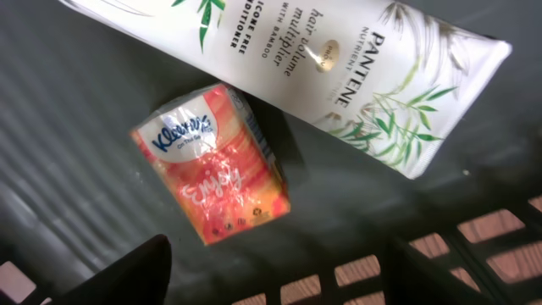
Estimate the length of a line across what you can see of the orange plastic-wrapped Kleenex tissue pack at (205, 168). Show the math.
Real span: about 5.4 cm
Endpoints: (168, 187), (263, 140)
Span in the image = sqrt((263 - 168)^2 + (187 - 140)^2) = 106 px
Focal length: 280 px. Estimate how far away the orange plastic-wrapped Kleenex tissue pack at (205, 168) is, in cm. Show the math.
Distance from the camera = focal length * real span / span in the image = 280 * 5.4 / 106 = 14.3 cm
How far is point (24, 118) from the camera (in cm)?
15.7
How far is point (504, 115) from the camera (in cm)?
14.6
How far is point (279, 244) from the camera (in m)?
0.18
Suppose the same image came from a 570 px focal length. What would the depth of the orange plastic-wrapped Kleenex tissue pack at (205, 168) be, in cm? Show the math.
Distance from the camera = focal length * real span / span in the image = 570 * 5.4 / 106 = 29.0 cm
